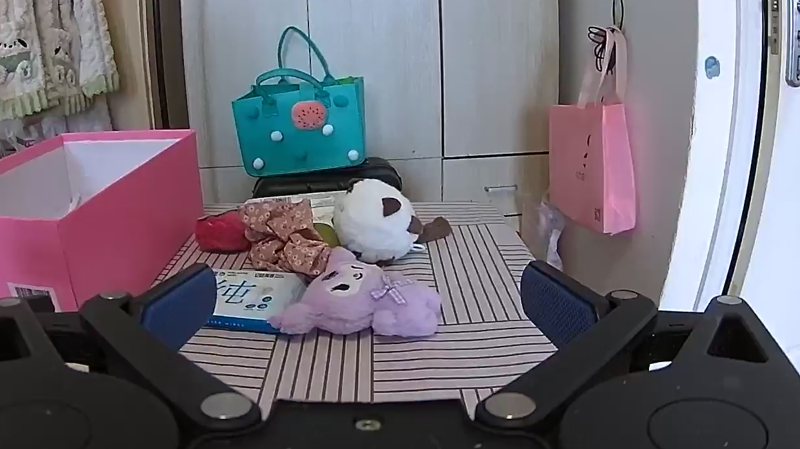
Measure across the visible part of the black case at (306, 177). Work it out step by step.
Actual size ~ 32.4 cm
Edge pixels: (257, 179), (397, 174)
Apparent size = sqrt((397 - 257)**2 + (179 - 174)**2) = 140 px
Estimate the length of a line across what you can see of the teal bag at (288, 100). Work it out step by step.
Actual size ~ 29.6 cm
Edge pixels: (232, 107), (363, 91)
Apparent size = sqrt((363 - 232)**2 + (107 - 91)**2) = 132 px
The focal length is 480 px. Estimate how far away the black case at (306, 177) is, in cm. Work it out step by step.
Depth = focal length * actual size / apparent size = 480 * 32.4 / 140 = 111.1 cm
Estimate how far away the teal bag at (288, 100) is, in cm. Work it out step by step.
Depth = focal length * actual size / apparent size = 480 * 29.6 / 132 = 107.6 cm
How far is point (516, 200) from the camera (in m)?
1.330
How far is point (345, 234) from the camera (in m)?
0.419
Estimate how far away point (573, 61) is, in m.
1.166
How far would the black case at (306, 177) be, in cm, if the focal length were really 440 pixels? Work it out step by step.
Depth = focal length * actual size / apparent size = 440 * 32.4 / 140 = 101.8 cm
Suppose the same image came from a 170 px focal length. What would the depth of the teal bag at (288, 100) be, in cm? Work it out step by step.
Depth = focal length * actual size / apparent size = 170 * 29.6 / 132 = 38.1 cm
